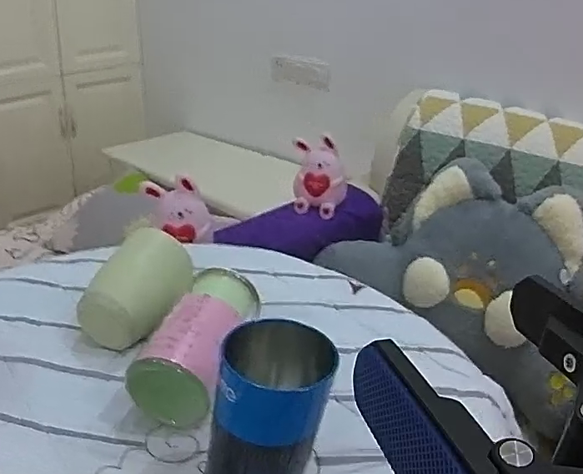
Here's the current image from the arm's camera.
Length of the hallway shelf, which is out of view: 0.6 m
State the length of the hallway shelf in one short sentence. The hallway shelf is 0.6 m long.
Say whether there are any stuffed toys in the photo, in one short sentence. Yes, there are stuffed toys in the photo.
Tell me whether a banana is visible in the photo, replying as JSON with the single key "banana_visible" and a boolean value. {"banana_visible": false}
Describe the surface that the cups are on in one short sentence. They are on a rounded surface covered with a white cloth with dark stripes.
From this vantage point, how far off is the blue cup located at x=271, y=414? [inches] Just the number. 10.1
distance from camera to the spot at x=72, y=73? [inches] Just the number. 75.7
